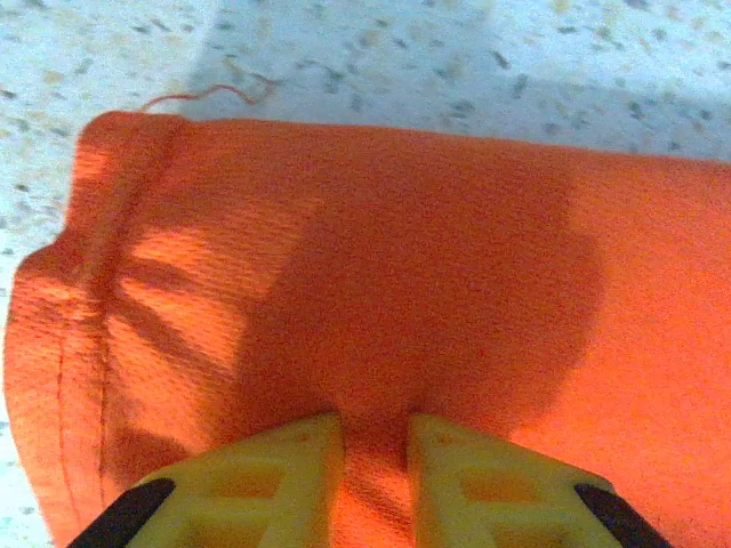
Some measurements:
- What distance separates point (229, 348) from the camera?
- around 8.4 centimetres
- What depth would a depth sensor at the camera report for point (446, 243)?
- around 8.4 centimetres
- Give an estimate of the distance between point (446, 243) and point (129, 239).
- around 6.0 centimetres
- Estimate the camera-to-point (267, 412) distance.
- around 8.6 centimetres
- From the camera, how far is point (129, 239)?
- around 8.4 centimetres
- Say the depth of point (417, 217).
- around 8.4 centimetres
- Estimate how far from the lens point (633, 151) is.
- around 8.7 centimetres
